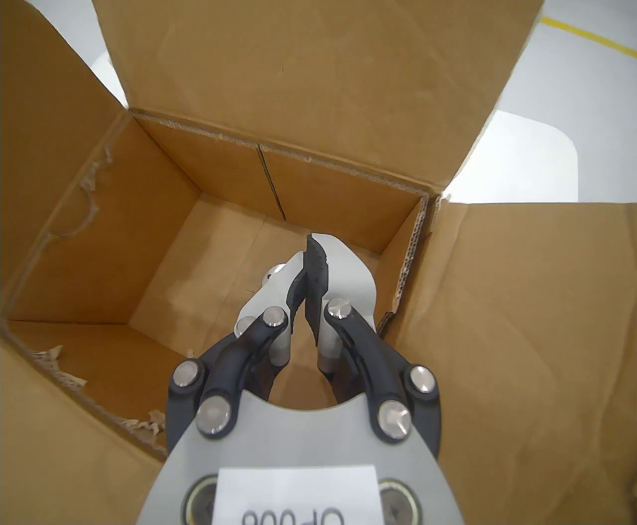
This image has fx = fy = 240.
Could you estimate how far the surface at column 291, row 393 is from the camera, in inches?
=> 11.0
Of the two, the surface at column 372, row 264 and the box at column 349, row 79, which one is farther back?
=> surface at column 372, row 264
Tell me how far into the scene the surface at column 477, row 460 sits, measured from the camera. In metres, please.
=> 0.101
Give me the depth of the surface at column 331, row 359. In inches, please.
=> 3.6
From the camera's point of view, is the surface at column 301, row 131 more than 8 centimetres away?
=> Yes.
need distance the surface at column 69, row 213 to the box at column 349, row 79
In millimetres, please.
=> 267
